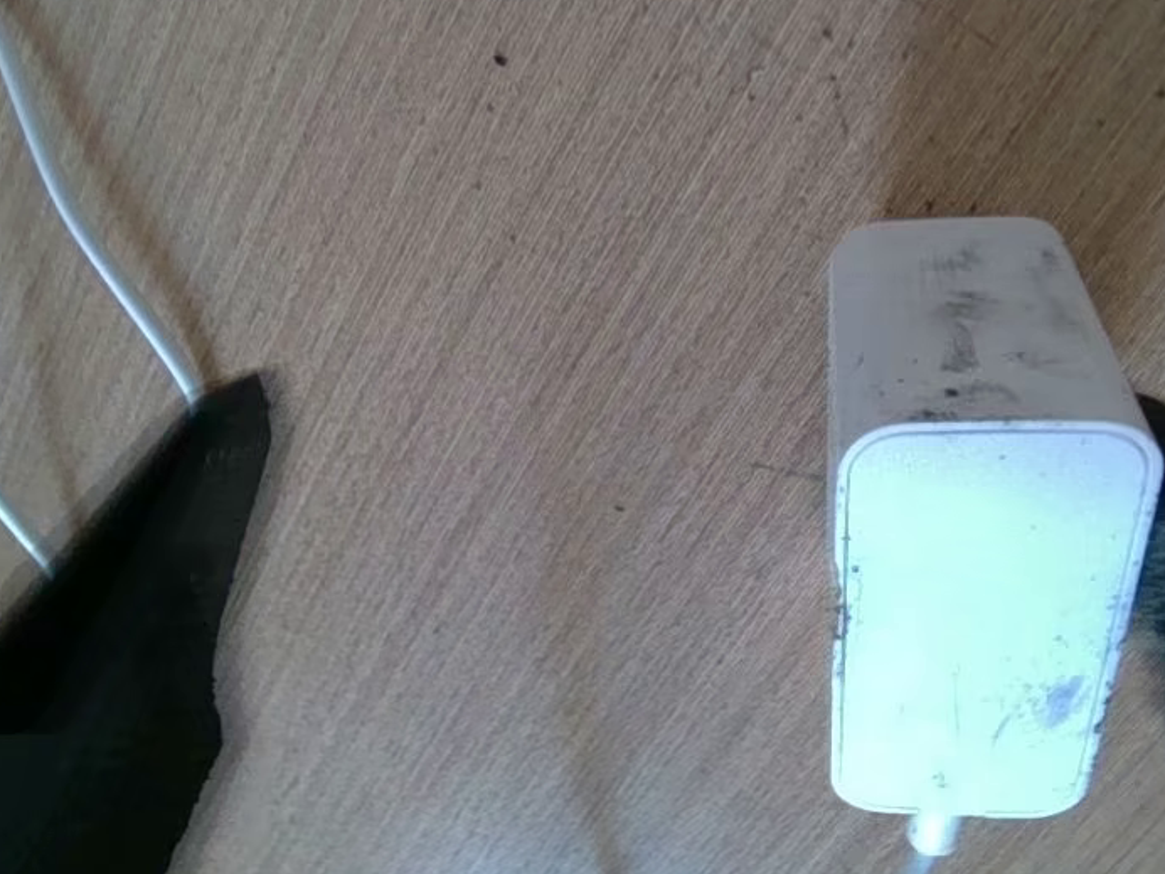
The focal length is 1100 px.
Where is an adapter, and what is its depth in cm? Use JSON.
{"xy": [994, 460], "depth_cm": 10.0}
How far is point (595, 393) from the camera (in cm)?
16.8
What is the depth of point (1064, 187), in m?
0.146
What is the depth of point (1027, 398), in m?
0.102
